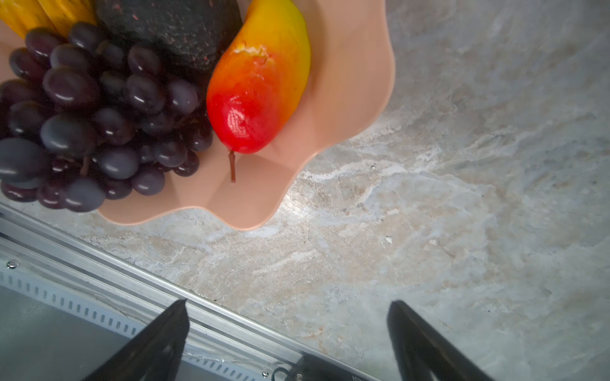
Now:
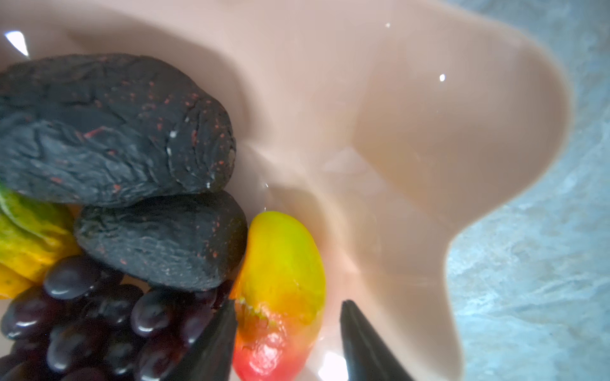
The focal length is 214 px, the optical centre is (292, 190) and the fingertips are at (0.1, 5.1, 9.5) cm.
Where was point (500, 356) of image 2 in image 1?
[442, 221]
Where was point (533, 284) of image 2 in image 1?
[470, 139]
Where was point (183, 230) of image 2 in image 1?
out of view
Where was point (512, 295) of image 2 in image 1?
[452, 150]
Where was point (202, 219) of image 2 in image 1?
out of view
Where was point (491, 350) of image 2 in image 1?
[434, 215]
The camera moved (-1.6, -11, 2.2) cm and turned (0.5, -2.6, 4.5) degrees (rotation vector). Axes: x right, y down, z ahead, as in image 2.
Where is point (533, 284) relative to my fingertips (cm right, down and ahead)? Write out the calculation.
Match in image 1: (470, 139)
Lens distortion: small
Corrected for the turn = (470, 139) rotated by (-0.5, 2.6, -4.5) degrees = (482, 124)
Shift in y = 124 − 284 = -160 px
Pixels from centre = 124 − 190 = -66 px
Depth = (focal length × move down − pixels from centre × move ahead) / shift = (214 × (-11) − (-66) × 2.2) / (-160) = (-2354 − (-145.2)) / (-160) = -2208.8 / (-160) = 13.8 cm
Right of the camera ≈ 15.7 cm
Down from the camera ≈ 5.6 cm
From the fingertips = (right, down, depth) − fingertips = (15.7, 5.6, 13.8) − (0.1, 5.1, 9.5) = (15.6, 0.5, 4.3) cm
Would the fingertips close on that exact spot? no
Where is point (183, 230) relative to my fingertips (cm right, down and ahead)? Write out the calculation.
Match in image 1: out of view, so can't triangulate
Estimated depth ≈ 8.6 cm
Right of the camera = (x − centre x) × depth / focal length = (183 − 292) × 8.6 / 214 = -4.4 cm
Down from the camera = (y − centre y) × depth / focal length = (230 − 190) × 8.6 / 214 = 1.6 cm
From the fingertips = (right, down, depth) − fingertips = (-4.4, 1.6, 8.6) − (0.1, 5.1, 9.5) = (-4.5, -3.5, -0.9) cm
Would the fingertips close on that exact spot? no
